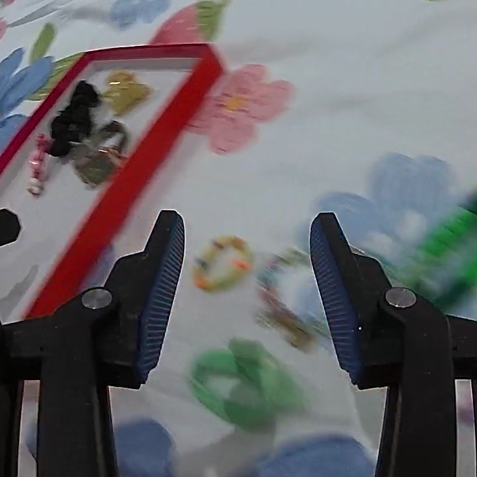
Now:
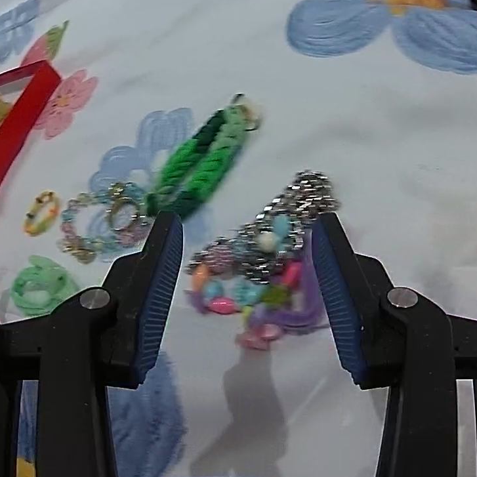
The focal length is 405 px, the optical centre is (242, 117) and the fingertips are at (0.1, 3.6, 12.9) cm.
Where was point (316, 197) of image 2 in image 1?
out of view
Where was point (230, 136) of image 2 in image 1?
out of view
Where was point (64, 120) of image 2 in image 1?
[243, 132]
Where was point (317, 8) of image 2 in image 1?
out of view
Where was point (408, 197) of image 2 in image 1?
out of view
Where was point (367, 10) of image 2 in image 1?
out of view
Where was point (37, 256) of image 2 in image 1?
[241, 340]
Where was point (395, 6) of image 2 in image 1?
out of view
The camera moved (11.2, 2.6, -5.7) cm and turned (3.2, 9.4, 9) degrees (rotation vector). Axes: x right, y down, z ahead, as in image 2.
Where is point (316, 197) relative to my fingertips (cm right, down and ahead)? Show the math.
In image 1: out of view, so can't triangulate
Depth ≈ 18.8 cm
Right of the camera = (x − centre x) × depth / focal length = (316 − 242) × 18.8 / 405 = 3.4 cm
Down from the camera = (y − centre y) × depth / focal length = (197 − 117) × 18.8 / 405 = 3.7 cm
Offset = (right, down, depth) − fingertips = (3.4, 3.7, 18.8) − (0.1, 3.6, 12.9) = (3.3, 0.1, 5.9) cm
Between the fingers? no
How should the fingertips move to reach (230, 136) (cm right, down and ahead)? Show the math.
In image 1: out of view, so can't triangulate
Depth ≈ 22.4 cm
Right of the camera = (x − centre x) × depth / focal length = (230 − 242) × 22.4 / 405 = -0.7 cm
Down from the camera = (y − centre y) × depth / focal length = (136 − 117) × 22.4 / 405 = 1.1 cm
Offset = (right, down, depth) − fingertips = (-0.7, 1.1, 22.4) − (0.1, 3.6, 12.9) = (-0.8, -2.5, 9.5) cm
Between the fingers? no
